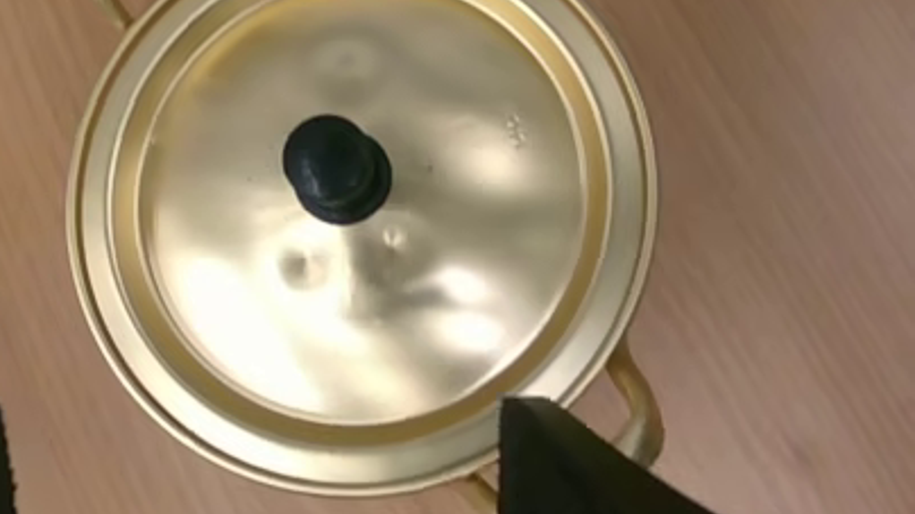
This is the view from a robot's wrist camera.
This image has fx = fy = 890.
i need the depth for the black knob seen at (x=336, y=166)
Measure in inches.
8.9in
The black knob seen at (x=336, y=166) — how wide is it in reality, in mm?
31mm
